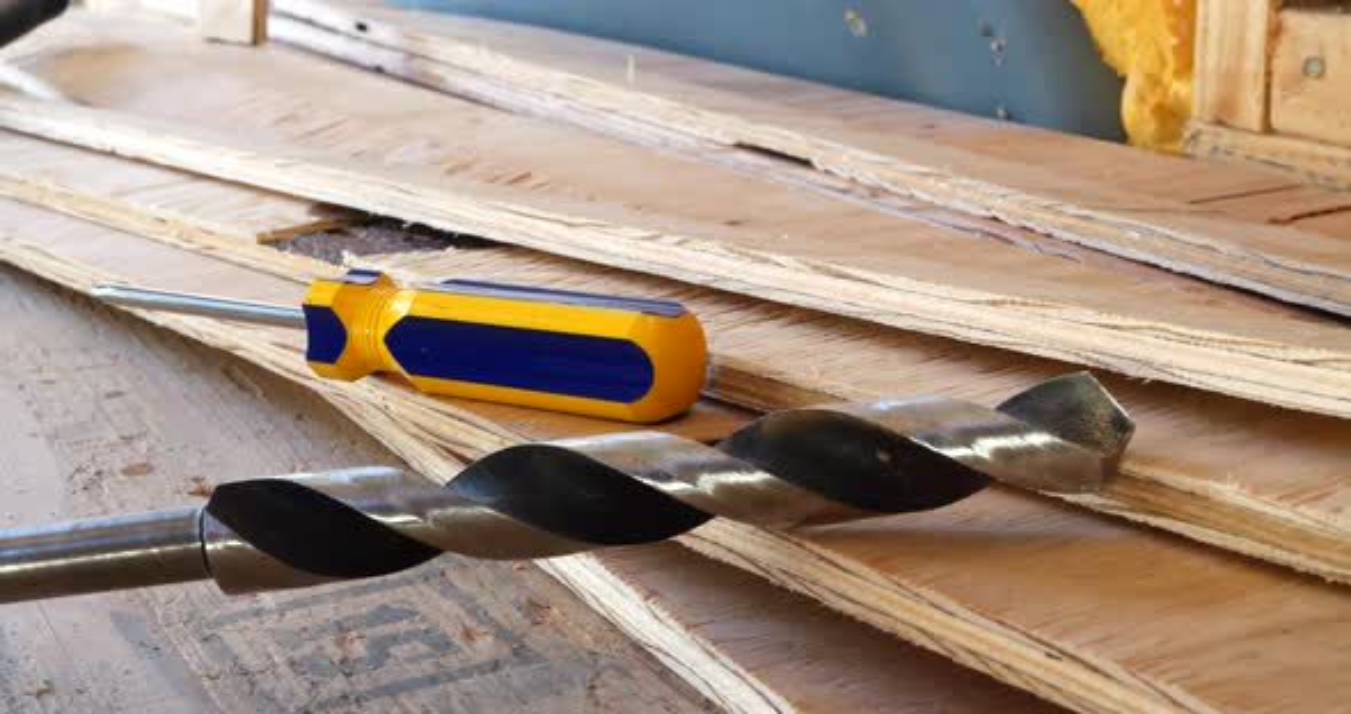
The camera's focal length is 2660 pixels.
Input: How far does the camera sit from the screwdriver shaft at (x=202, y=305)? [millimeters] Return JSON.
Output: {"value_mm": 705}
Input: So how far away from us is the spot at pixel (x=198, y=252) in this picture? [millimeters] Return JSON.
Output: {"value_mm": 848}
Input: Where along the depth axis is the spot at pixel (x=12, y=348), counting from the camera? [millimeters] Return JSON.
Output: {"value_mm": 841}
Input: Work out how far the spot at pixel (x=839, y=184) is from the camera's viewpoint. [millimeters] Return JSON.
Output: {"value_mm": 806}
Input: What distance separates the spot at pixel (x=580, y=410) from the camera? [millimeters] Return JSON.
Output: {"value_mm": 641}
